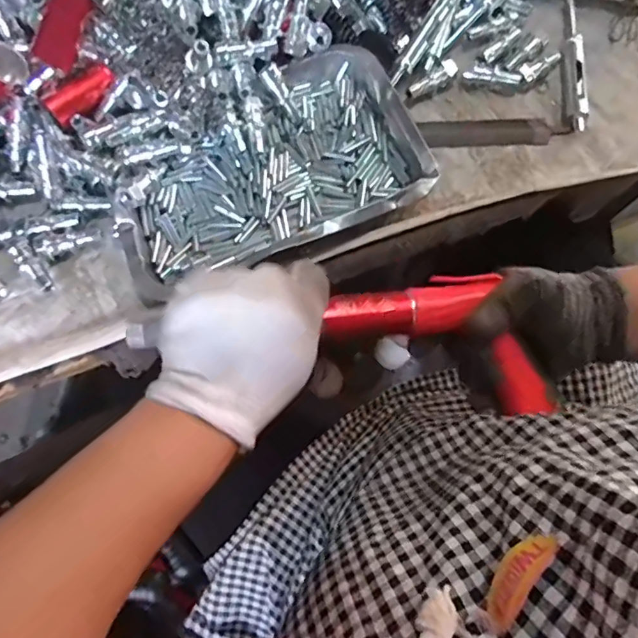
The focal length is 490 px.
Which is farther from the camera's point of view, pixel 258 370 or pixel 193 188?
pixel 193 188

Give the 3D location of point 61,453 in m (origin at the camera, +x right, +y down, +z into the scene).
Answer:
(-0.375, 0.196, 0.729)

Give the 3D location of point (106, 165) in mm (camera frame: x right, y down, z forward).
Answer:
(-168, -121, 390)

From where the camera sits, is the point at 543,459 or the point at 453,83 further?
the point at 453,83

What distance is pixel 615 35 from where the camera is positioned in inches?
18.77

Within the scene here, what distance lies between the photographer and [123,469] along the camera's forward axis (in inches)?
11.30

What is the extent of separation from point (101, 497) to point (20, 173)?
0.308 meters

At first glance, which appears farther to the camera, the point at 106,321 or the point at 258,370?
the point at 106,321

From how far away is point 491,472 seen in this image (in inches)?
9.99

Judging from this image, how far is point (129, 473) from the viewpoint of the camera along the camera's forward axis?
289 mm

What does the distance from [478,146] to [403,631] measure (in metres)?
0.389

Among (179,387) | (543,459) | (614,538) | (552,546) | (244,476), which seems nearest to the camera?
(614,538)

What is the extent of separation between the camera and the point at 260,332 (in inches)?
10.83

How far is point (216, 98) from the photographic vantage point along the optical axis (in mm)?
418

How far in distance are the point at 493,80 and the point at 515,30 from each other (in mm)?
66

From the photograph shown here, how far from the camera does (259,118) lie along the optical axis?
426 millimetres

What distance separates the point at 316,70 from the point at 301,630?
0.433m

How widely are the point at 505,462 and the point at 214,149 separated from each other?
1.114 feet

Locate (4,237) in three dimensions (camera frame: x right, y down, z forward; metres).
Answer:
(-0.260, -0.068, 0.411)

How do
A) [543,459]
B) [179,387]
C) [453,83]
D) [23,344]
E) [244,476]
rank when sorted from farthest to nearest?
1. [244,476]
2. [453,83]
3. [23,344]
4. [179,387]
5. [543,459]

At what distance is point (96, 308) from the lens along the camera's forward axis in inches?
15.90

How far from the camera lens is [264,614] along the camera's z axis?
1.576ft

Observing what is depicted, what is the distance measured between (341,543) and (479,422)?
122 millimetres
